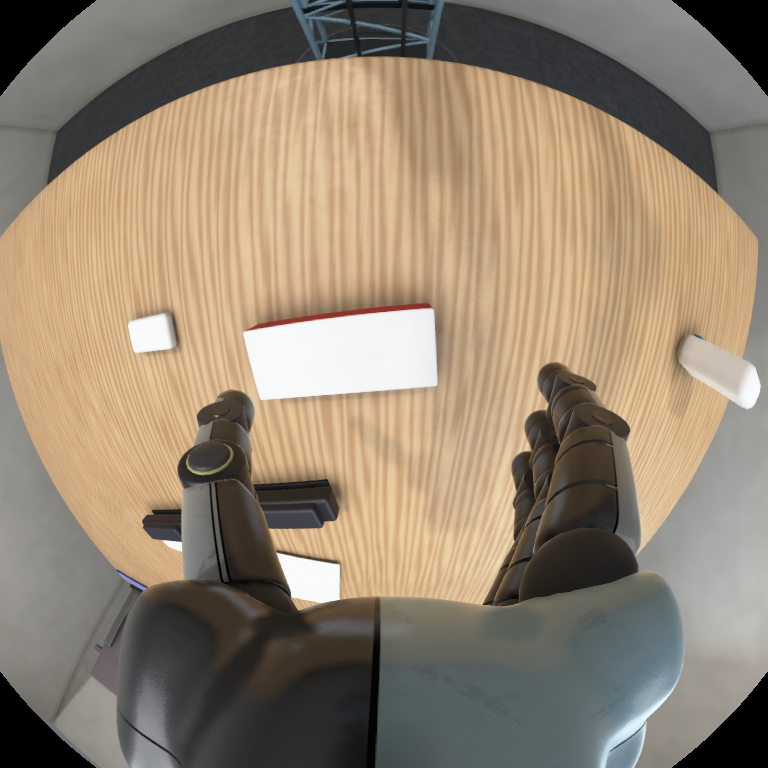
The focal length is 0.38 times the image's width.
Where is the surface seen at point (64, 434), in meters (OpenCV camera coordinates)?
(-0.969, 0.153, 0.477)

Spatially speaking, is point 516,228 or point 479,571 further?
point 479,571

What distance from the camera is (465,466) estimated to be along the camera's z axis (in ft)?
1.403

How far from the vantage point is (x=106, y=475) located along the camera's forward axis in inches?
20.26

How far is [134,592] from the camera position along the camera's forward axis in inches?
34.94

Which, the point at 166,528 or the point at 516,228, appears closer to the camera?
the point at 516,228

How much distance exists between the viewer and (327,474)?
1.451ft

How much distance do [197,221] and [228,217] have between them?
0.053 m

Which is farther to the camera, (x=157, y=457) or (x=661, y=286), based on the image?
(x=157, y=457)

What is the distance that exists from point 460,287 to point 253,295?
0.259 metres

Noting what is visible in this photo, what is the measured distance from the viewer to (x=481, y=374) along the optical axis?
0.366m

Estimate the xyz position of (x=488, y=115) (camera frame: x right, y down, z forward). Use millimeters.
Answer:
(128, -330, 229)

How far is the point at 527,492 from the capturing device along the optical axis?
13.4 centimetres

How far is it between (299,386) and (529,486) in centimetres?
27.0

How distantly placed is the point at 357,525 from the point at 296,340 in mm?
364

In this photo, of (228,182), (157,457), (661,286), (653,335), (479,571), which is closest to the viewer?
(228,182)

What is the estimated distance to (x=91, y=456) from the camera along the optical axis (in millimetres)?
493

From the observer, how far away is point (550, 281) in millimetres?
312

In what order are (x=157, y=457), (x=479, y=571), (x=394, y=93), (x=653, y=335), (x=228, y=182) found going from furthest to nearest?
(x=479, y=571), (x=157, y=457), (x=653, y=335), (x=228, y=182), (x=394, y=93)

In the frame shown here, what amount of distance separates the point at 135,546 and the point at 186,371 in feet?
3.053

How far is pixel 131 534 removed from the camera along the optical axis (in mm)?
634

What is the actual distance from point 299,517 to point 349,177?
46.5 centimetres

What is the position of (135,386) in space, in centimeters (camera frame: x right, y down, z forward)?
(-45.8, 0.5, 39.4)
